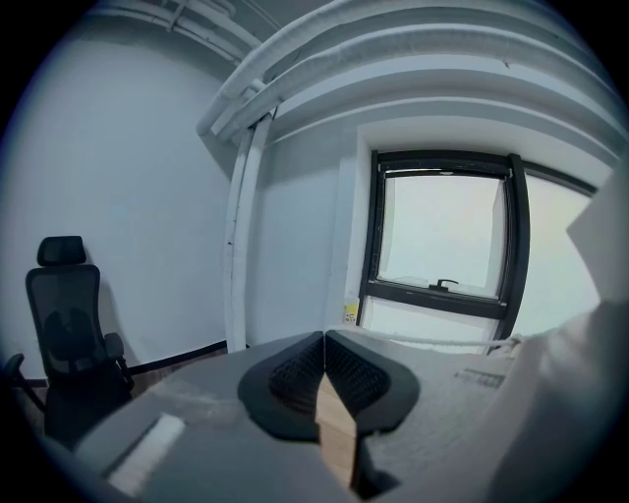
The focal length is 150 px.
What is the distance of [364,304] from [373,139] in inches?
40.65

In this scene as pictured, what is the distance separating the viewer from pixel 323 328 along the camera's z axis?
73.9cm

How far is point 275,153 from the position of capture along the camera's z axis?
1.017 m

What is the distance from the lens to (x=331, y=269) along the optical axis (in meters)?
0.718

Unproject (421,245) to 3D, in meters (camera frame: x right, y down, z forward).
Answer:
(0.618, -0.051, 0.785)

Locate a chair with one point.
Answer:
[64,315]

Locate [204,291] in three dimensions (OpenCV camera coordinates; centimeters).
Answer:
(-95.9, 32.0, 105.9)

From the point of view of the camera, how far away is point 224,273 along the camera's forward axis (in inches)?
36.99

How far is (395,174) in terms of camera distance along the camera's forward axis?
796 millimetres

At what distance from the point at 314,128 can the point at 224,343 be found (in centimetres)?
198.8

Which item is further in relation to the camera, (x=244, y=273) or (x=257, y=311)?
(x=257, y=311)

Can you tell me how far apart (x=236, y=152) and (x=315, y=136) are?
86.6cm

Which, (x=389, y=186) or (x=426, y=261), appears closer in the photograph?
(x=426, y=261)

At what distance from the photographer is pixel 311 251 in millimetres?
813

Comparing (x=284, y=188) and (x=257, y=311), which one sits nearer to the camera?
(x=284, y=188)

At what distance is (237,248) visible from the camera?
876 mm

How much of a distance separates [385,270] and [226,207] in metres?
1.384

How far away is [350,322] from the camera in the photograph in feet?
2.142
